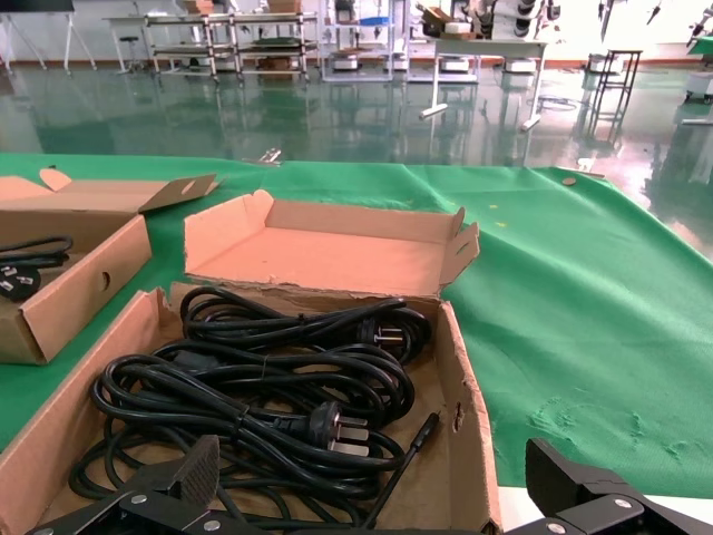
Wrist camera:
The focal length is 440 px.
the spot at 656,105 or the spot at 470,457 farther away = The spot at 656,105.
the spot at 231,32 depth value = 4.5 metres.
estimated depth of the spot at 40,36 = 5.1 metres.
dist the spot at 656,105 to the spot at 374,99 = 2.3 metres.
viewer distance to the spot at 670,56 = 4.1 metres.
